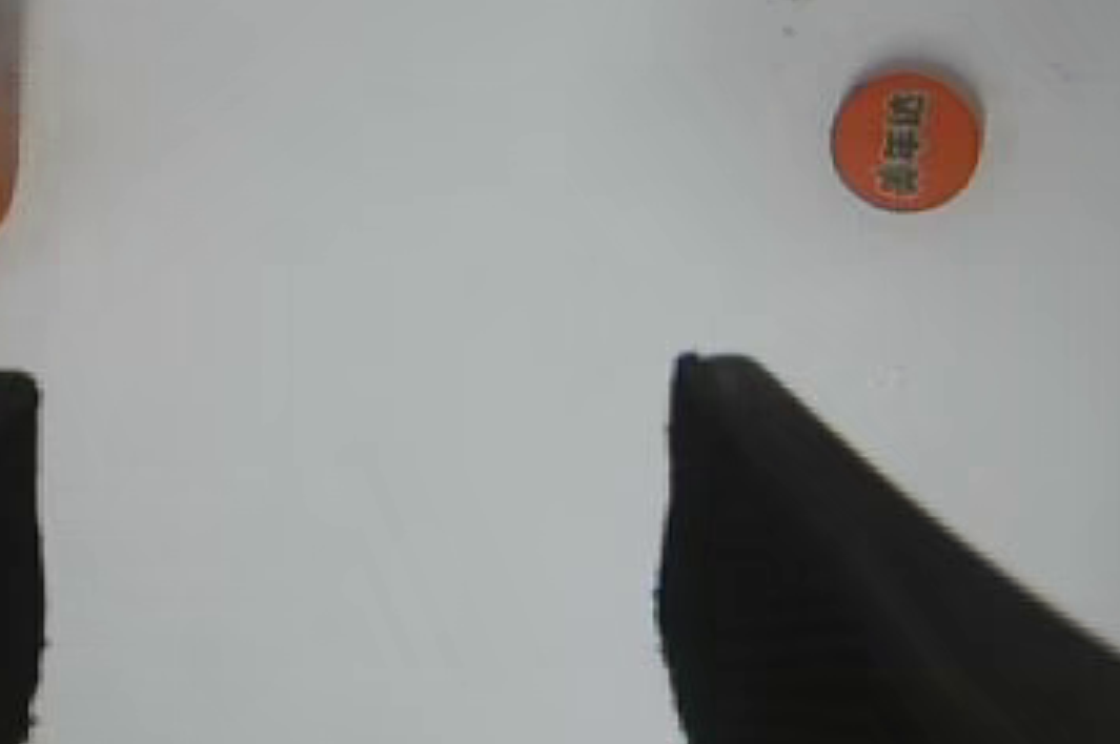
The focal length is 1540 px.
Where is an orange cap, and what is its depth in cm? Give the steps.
Pixel: (907, 133)
Opposite edges: (908, 74), (908, 212)
Apparent span = 212 − 74 = 138 px
True span ≈ 2.9 cm
Distance = focal length × true span ÷ apparent span = 1540 × 2.9 ÷ 138 = 32.4 cm
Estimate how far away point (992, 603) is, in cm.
8.5
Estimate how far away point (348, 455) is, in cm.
38.3
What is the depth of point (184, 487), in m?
0.40
